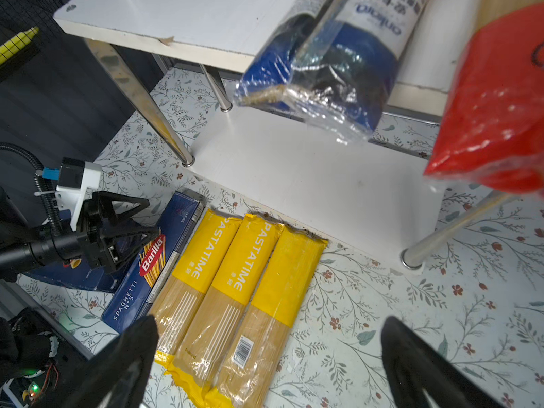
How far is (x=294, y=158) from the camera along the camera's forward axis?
0.463m

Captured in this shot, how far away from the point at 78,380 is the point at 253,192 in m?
0.391

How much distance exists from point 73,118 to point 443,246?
927 mm

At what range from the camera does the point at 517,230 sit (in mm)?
407

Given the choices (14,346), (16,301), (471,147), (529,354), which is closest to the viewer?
(471,147)

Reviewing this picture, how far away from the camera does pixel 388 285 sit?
40.5cm

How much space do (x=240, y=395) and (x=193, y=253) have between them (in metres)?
0.236

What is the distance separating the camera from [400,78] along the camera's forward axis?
5.21 inches

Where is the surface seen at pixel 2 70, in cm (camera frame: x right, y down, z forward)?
(-46.3, -21.4, 37.7)

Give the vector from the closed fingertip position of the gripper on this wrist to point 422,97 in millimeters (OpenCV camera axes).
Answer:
(88, -106, 35)

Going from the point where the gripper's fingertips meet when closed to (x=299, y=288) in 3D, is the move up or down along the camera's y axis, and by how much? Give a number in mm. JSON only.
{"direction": "down", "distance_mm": 90}

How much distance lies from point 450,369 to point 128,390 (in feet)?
0.339

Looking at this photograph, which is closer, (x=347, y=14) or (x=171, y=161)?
(x=347, y=14)

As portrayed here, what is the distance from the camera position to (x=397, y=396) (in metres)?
0.084

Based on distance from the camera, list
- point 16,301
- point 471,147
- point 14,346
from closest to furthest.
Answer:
point 471,147, point 14,346, point 16,301

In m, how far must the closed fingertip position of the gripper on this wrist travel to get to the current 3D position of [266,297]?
0.325

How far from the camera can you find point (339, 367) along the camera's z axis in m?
0.370

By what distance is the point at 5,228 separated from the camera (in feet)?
0.916

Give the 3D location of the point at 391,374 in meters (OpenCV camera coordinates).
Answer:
(0.045, 0.061, 0.089)

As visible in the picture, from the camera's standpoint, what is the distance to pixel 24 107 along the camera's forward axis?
0.525 meters

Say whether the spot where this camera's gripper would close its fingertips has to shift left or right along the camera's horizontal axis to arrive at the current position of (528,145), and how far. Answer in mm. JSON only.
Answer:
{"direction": "right", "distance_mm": 88}

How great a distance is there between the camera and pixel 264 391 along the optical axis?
35.6 cm

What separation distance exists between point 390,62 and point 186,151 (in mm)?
439

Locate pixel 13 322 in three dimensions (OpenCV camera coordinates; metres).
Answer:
(-0.548, 0.235, 0.477)

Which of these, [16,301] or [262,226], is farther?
[16,301]

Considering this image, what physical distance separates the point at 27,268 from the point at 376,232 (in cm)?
52.3

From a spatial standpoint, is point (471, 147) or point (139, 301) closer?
point (471, 147)
